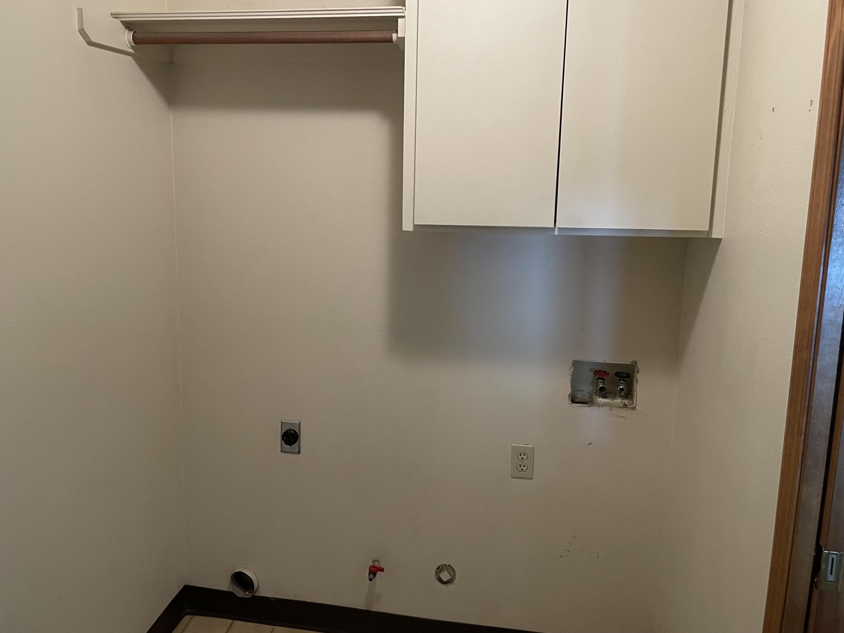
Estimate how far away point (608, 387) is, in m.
2.142
